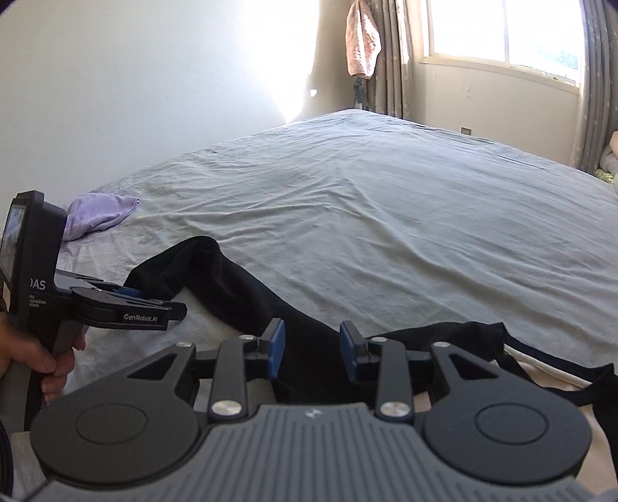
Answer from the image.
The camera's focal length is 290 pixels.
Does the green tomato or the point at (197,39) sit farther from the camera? No green tomato visible
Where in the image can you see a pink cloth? (363,42)
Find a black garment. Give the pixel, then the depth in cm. (293,320), 24.6 centimeters
